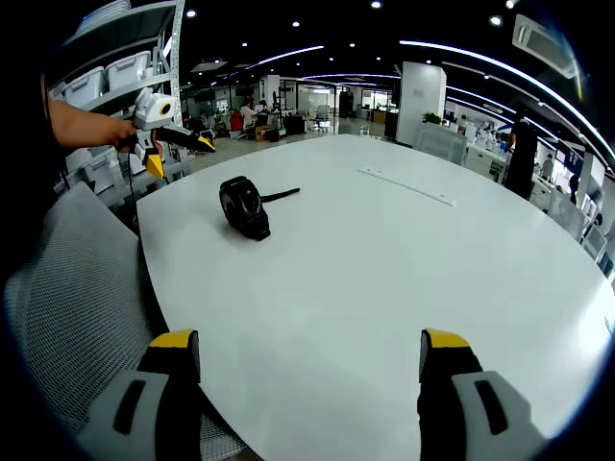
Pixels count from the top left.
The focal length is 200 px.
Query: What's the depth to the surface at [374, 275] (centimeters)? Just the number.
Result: 25.5
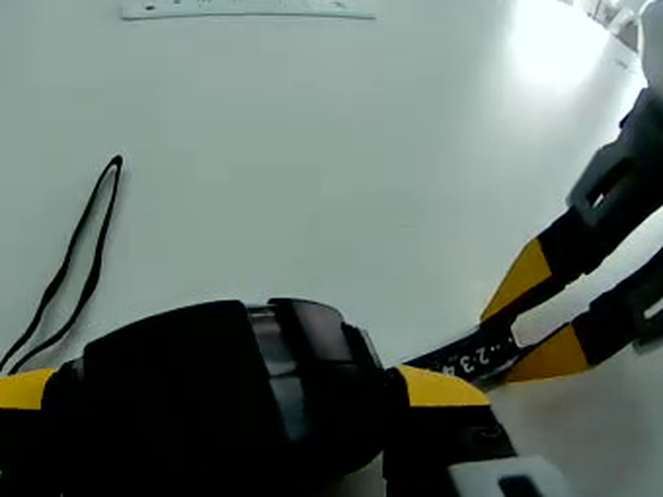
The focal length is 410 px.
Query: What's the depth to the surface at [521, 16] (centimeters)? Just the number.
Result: 74.2
